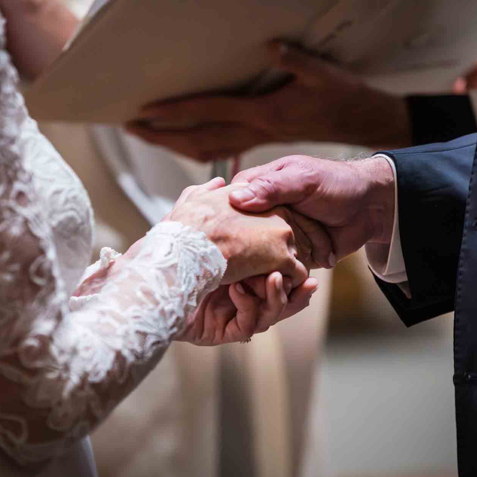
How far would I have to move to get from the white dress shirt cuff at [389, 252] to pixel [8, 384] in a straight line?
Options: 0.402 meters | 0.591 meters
0.402 meters
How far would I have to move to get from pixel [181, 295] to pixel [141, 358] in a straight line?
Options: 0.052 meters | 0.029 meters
0.052 meters
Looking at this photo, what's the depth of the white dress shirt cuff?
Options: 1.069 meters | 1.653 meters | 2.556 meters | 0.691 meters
1.069 meters
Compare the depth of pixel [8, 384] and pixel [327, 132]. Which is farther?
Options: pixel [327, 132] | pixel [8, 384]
pixel [327, 132]
